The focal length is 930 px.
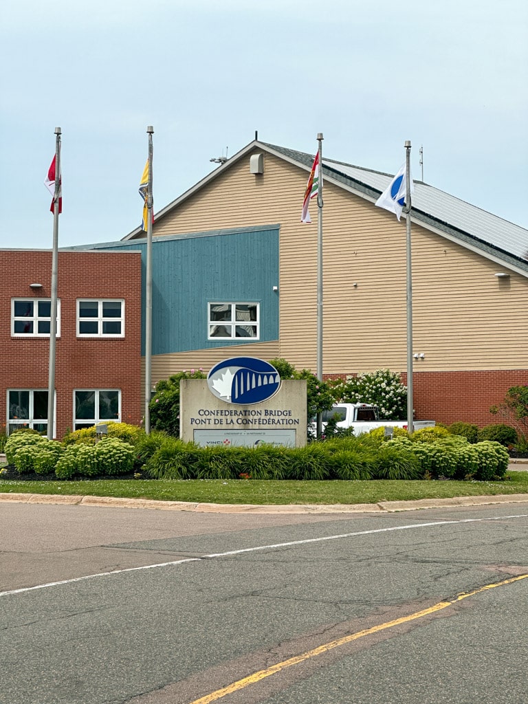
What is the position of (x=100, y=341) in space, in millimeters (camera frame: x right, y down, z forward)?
(-5827, -380, 33281)

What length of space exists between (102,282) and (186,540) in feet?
73.4

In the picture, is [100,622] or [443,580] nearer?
[100,622]

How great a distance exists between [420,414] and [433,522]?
20.8 meters

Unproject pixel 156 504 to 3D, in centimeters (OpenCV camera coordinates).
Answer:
(-185, 262, 1605)

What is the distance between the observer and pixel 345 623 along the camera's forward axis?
7.39 m

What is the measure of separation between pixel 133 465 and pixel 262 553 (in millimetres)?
10144

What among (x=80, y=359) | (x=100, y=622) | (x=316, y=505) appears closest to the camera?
(x=100, y=622)

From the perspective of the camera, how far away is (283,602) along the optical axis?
825 centimetres

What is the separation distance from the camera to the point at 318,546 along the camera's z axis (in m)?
11.4

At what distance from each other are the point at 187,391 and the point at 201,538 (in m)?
9.60

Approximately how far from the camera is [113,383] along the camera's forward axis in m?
33.2

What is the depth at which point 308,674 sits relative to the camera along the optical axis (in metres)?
6.02

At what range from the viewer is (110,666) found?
20.6 ft

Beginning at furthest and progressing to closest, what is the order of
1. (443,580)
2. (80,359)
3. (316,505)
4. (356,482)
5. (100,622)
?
(80,359)
(356,482)
(316,505)
(443,580)
(100,622)

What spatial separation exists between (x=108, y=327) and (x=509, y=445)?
48.1ft

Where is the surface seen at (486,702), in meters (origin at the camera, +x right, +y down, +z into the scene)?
(1.30, 2.05, 5.46)

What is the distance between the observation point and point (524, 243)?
41.5 m

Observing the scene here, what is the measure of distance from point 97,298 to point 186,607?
2626 centimetres

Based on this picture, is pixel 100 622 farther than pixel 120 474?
No

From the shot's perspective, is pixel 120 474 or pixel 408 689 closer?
pixel 408 689

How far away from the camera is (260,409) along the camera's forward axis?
2177cm

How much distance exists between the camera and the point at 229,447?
21.0m
